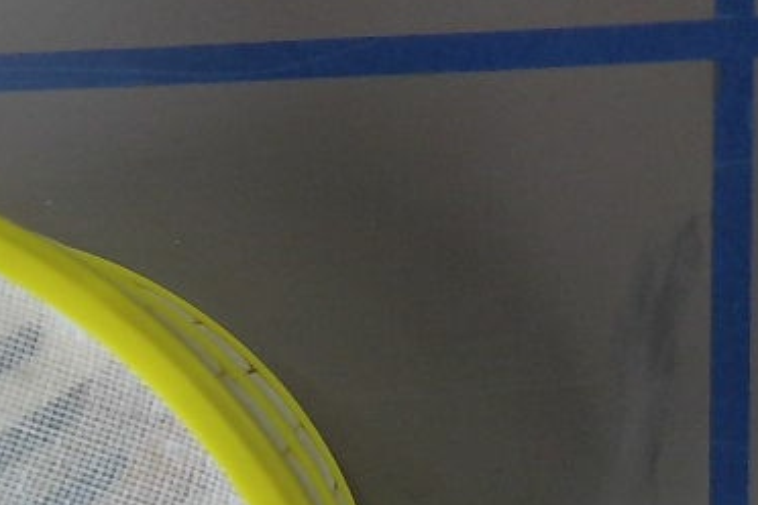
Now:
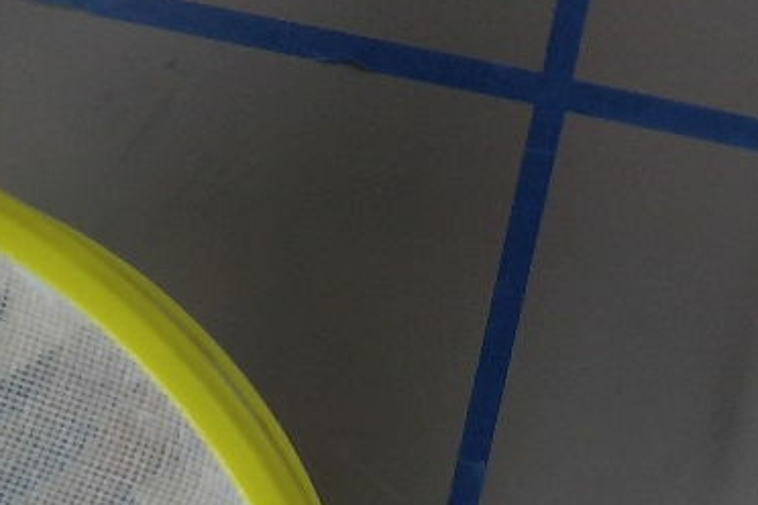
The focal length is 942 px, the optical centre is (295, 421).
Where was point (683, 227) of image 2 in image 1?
out of view
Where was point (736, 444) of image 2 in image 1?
out of view
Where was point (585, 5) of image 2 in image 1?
out of view
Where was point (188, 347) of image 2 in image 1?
moved
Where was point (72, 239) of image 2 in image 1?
moved
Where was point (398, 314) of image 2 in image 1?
out of view
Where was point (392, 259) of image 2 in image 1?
out of view
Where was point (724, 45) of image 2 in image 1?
out of view
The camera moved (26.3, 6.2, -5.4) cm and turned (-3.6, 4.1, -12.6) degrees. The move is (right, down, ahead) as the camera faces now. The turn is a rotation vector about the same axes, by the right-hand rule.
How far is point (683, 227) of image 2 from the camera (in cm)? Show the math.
In image 1: out of view, so can't triangulate
Depth ≈ 29.9 cm
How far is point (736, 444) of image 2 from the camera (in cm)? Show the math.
In image 1: out of view, so can't triangulate
Depth ≈ 30.6 cm
